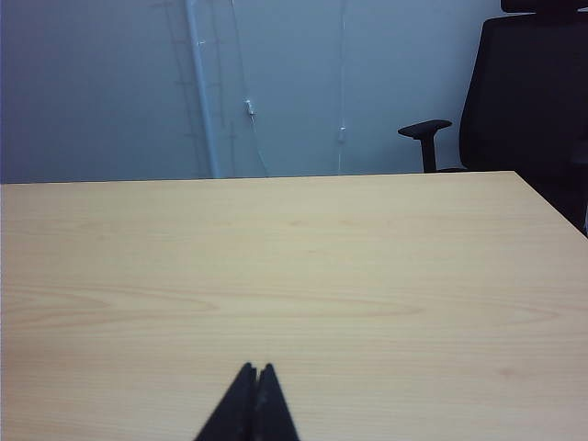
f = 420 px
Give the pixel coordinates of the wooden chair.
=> Not in view
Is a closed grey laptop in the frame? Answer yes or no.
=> No
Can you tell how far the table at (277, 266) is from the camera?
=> 0.5 m
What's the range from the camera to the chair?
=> 1.4 m
